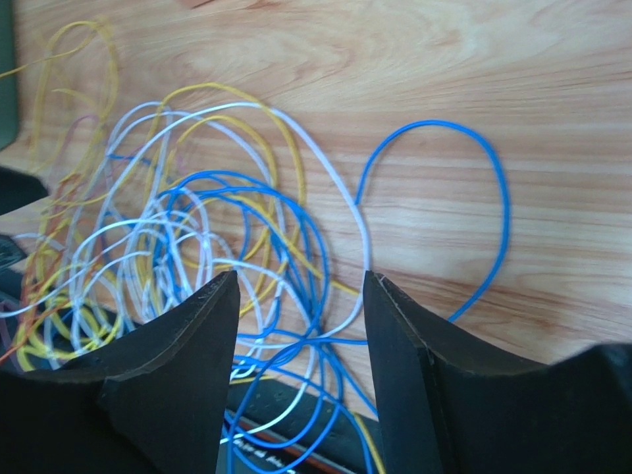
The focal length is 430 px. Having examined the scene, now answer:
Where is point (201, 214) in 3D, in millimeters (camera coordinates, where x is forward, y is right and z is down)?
(244, -67, -13)

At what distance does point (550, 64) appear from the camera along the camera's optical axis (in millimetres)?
163

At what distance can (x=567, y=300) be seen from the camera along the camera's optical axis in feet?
0.52

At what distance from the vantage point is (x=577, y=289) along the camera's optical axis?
15.5 centimetres

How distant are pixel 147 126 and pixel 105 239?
0.282 feet

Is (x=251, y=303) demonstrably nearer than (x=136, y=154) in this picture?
Yes

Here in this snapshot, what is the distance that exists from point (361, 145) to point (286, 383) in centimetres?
12.4

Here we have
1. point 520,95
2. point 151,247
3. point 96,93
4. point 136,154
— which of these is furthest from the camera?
point 96,93

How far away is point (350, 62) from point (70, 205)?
0.807 feet

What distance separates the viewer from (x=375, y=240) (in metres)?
0.20

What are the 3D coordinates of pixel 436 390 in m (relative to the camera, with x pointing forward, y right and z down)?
(0.068, 0.019, 0.024)

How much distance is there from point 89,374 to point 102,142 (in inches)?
11.28

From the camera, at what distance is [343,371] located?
197 mm

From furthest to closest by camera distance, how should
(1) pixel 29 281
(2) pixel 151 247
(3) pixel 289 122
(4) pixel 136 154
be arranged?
(1) pixel 29 281
(4) pixel 136 154
(2) pixel 151 247
(3) pixel 289 122

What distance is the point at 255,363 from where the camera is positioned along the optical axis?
0.22m

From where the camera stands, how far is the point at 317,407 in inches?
7.99

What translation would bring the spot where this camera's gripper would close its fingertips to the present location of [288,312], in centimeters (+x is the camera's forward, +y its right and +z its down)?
(6.6, -0.8, 2.2)

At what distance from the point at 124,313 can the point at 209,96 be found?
0.15 meters

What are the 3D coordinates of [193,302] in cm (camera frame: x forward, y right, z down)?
(11.2, -3.3, 1.8)

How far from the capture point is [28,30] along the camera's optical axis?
0.37 meters

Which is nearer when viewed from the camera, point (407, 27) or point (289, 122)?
point (407, 27)

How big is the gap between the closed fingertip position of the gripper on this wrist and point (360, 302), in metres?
0.06

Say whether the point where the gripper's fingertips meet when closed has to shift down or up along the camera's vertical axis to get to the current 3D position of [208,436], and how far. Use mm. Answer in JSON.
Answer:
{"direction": "down", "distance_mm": 32}

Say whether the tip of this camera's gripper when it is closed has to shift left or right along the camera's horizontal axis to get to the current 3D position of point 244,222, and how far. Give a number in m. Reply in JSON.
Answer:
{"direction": "left", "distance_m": 0.032}

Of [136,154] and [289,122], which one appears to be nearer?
[289,122]

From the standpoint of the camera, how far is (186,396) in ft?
0.28

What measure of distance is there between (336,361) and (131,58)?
0.822 feet
